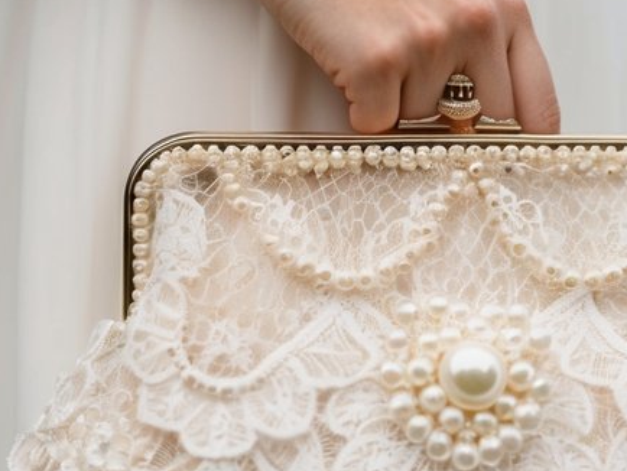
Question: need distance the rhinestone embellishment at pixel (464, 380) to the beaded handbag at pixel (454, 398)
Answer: 0.6 centimeters

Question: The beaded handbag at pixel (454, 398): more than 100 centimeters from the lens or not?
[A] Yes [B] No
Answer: B

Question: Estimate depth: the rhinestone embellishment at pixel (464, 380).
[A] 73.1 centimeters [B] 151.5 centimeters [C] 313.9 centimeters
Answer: A

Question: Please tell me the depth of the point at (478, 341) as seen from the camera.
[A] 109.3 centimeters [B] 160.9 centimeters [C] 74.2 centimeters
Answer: C

